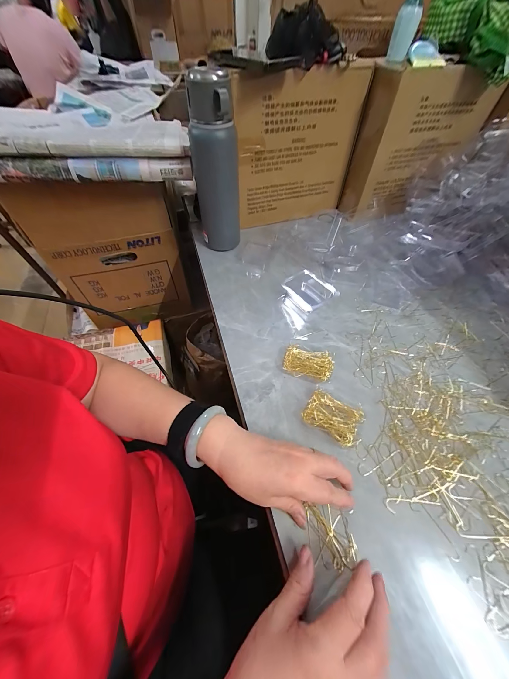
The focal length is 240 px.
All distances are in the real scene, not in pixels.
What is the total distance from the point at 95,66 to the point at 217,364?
148.6 cm

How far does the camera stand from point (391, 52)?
17.89 inches

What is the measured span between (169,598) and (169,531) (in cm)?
7.2

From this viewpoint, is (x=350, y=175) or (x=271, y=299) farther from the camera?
(x=350, y=175)

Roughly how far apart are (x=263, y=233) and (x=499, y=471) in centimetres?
59.5

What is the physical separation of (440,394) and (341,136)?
0.556 m

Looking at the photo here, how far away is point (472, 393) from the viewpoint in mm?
360

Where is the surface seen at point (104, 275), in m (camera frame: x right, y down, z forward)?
(-0.417, -0.179, 0.677)

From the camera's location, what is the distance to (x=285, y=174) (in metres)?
0.560

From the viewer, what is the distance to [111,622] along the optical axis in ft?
0.613

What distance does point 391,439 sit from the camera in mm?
317

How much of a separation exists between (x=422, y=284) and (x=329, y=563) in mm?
489

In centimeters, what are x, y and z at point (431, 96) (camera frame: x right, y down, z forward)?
(33.9, -46.5, 46.6)

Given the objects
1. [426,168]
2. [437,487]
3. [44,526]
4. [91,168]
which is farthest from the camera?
[426,168]

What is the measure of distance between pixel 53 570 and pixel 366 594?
235 mm

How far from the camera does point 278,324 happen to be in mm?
437

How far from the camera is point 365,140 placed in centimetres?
53.3

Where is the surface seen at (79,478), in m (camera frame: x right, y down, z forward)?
(-0.135, 0.107, 0.188)

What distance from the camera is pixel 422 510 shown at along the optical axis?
0.273 m

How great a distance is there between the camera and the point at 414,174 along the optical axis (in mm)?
583

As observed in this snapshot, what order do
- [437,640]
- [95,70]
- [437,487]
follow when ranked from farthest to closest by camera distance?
[95,70] → [437,487] → [437,640]

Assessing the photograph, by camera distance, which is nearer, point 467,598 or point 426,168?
point 467,598

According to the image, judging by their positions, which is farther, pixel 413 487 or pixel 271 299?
pixel 271 299
